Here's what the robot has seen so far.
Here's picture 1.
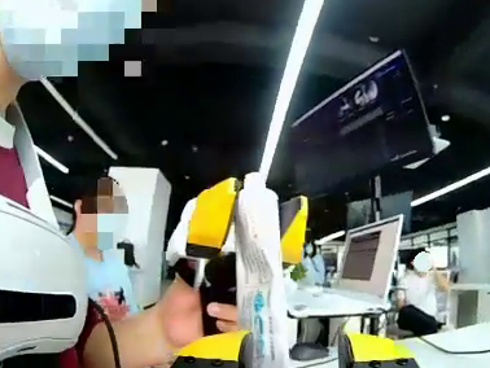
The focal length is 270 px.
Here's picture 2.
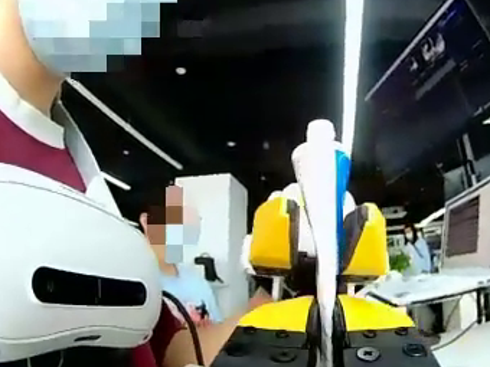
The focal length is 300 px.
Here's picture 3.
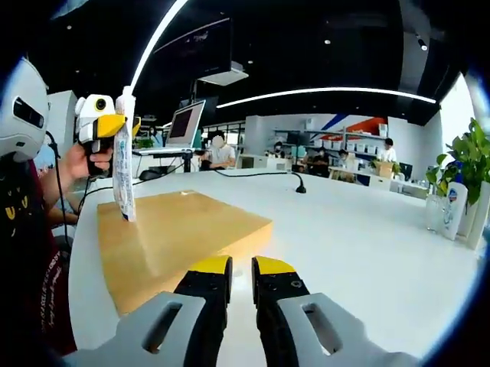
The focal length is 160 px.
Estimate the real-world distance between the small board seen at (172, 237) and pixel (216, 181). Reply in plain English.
I'd say 0.46 m.
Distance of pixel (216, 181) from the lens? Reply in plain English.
Roughly 0.61 m from the viewpoint.
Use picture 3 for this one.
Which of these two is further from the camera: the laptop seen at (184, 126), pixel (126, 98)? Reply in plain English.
Looks like the laptop seen at (184, 126).
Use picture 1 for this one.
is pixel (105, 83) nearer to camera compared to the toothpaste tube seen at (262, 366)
no
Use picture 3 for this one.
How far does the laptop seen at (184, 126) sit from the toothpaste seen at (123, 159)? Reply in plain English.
0.69 m
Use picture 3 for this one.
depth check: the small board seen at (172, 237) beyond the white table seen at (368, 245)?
no
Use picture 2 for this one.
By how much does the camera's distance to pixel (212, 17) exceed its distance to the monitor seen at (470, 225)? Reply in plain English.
Pixel (212, 17) sits 1.83 m further back.
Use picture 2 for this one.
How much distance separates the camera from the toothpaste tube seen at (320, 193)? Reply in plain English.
I'd estimate 0.12 m.
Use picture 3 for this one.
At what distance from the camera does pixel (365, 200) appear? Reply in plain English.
Its depth is about 0.46 m.
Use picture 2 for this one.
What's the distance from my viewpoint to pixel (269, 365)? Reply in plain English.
It's roughly 0.07 m from the lens.
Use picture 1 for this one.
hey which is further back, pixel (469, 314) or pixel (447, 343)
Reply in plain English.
The more distant is pixel (469, 314).
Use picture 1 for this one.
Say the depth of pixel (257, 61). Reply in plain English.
Its depth is about 2.62 m.
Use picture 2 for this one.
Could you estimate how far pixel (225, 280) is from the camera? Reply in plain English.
Close to 4.21 m.
